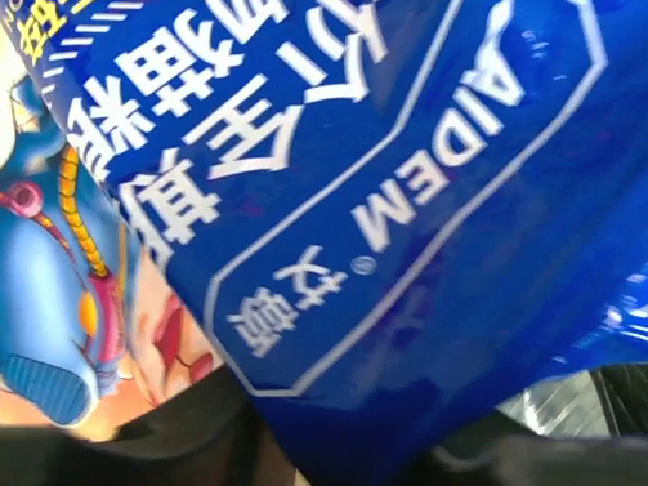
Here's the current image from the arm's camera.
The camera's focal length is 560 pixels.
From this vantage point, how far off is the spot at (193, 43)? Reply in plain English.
Maybe 9.1 centimetres.
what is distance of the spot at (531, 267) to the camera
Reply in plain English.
That's 7.8 centimetres.
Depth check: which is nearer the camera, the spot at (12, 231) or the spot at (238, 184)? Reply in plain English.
The spot at (238, 184) is in front.
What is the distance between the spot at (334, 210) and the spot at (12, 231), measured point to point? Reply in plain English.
Just about 13.2 centimetres.
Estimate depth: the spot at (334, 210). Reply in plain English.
Maybe 8.0 centimetres.
